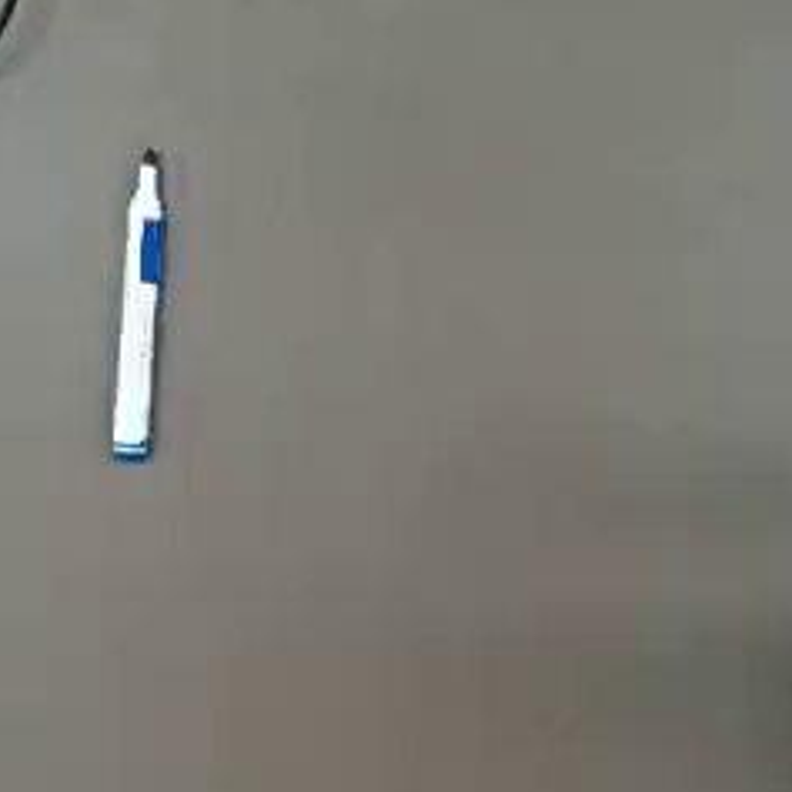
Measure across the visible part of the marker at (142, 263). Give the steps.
True span ≈ 13.5 cm
Opposite edges: (130, 460), (149, 153)
Apparent span = √((149 − 130)² + (460 − 153)²) = 308 px
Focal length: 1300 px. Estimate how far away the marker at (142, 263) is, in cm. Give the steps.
Depth = focal length × true span / apparent span = 1300 × 13.5 / 308 = 57.0 cm
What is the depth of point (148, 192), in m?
0.568
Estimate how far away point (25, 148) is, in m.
0.572
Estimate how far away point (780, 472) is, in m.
0.583
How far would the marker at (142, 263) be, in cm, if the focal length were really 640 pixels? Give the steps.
Depth = focal length × true span / apparent span = 640 × 13.5 / 308 = 28.1 cm
